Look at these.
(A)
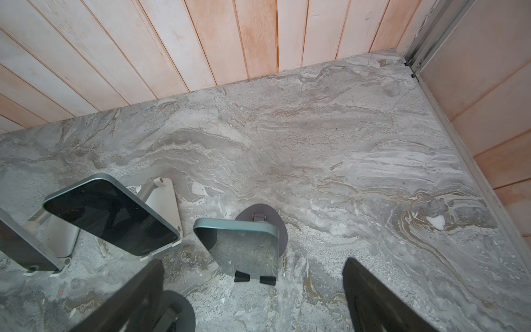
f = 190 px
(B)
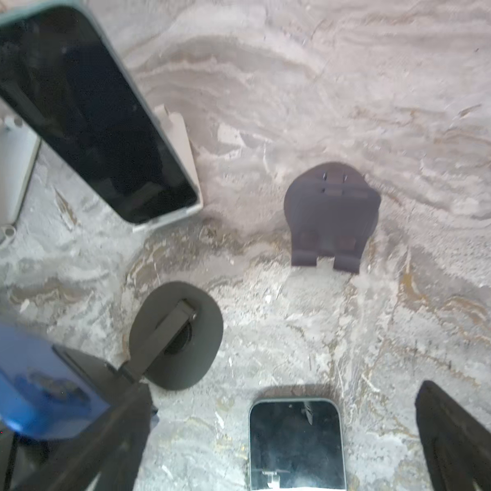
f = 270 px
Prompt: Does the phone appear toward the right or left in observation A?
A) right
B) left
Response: B

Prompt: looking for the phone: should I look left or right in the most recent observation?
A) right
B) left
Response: B

